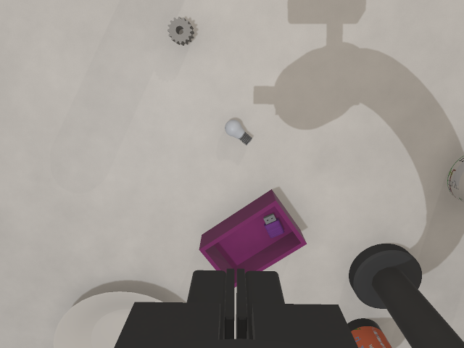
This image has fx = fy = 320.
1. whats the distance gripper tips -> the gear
about 30.2cm
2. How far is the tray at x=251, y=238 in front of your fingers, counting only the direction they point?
about 28.6cm
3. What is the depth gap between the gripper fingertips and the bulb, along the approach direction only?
about 27.0cm
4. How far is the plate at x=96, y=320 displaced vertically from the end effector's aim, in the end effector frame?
26.1cm down
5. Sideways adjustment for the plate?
19.5cm to the left
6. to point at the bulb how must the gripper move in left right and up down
0.3cm to the right and 1.0cm up
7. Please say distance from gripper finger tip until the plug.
about 30.2cm
